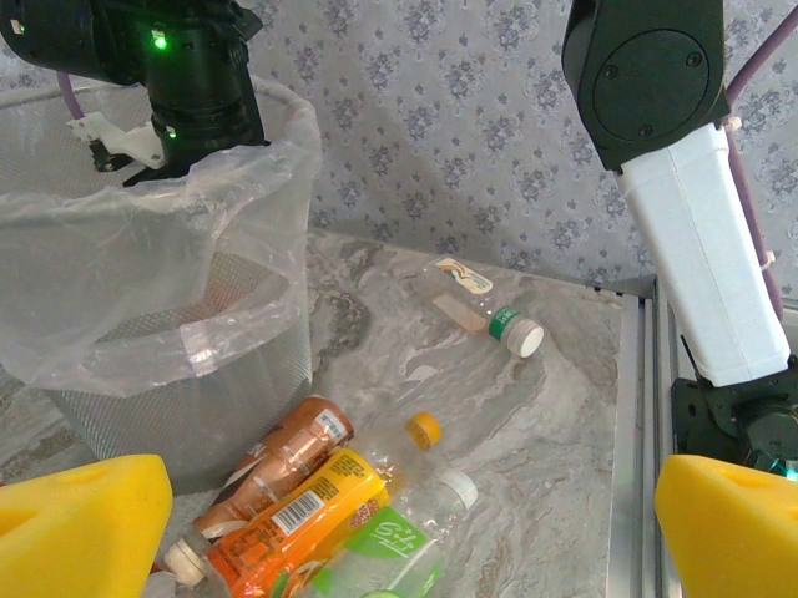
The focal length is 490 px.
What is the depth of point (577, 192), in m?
0.669
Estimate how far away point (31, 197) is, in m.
0.230
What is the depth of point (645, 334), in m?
0.602
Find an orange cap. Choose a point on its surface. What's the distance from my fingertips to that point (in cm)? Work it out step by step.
Where the fingertips would meet: at (411, 483), depth ≈ 9.3 cm
Orange cap: at (422, 426), depth ≈ 41.9 cm
Forward = object depth − fingertip depth = 41.9 − 9.3 = 32.6 cm
Right of the fingertips ≈ 1.3 cm
Down from the fingertips ≈ 7.4 cm
Straight-line distance = √(forward² + right² + down²) = √(32.6² + 1.3² + 7.4²) = 33.5 cm
